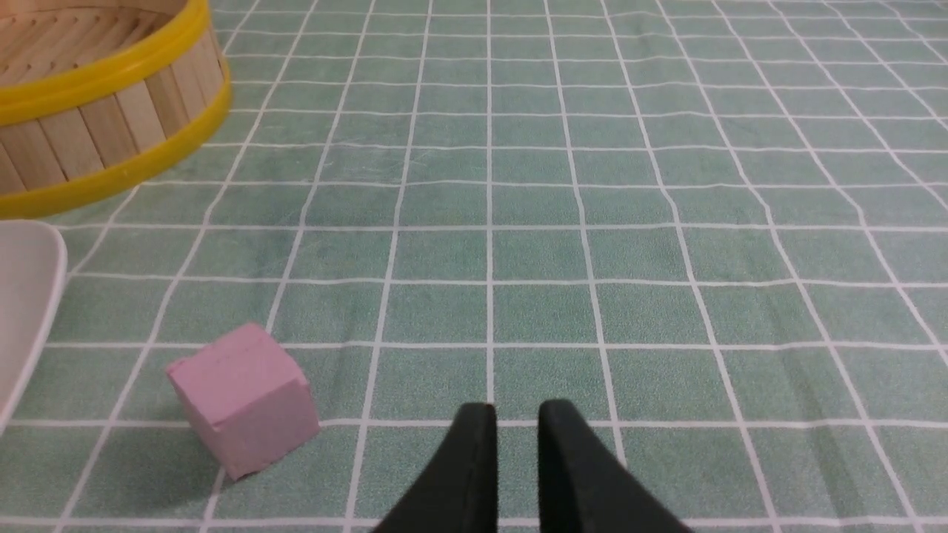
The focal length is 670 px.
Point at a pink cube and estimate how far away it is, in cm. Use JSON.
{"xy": [241, 387], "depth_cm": 19.6}
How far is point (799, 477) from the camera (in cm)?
21.7
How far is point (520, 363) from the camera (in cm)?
25.1
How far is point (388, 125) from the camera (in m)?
0.376
